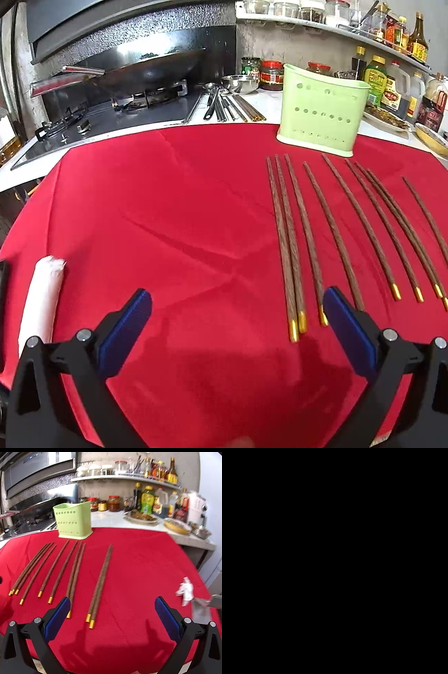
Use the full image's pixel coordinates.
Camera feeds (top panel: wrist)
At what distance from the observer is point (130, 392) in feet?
0.37

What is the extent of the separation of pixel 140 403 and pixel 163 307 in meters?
0.09

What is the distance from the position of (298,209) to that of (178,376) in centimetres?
20.5

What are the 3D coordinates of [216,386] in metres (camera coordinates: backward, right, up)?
(-0.119, -0.007, -0.115)

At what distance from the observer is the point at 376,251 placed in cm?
18.3

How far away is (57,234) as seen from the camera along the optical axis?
0.733 ft

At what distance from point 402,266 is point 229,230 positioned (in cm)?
19.9

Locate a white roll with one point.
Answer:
(42, 296)

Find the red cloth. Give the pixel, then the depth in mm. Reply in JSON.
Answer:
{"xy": [168, 224], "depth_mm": 224}

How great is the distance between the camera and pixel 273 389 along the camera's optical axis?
4.50 inches

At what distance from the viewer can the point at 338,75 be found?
1.840ft

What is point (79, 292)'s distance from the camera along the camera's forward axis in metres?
0.17

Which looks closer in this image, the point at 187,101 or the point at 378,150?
the point at 378,150

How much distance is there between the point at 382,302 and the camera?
0.15 meters

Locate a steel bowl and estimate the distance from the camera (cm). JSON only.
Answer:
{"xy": [240, 85], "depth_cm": 55.8}

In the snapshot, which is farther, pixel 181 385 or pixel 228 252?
pixel 228 252

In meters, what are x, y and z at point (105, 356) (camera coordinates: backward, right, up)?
(-0.059, -0.046, -0.049)

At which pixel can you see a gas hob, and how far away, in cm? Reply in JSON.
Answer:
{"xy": [99, 117], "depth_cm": 53.7}

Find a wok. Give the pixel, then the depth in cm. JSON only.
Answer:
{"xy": [140, 69], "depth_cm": 37.1}

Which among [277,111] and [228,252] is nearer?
[228,252]

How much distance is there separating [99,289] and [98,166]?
0.818 feet

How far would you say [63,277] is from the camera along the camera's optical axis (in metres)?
0.18
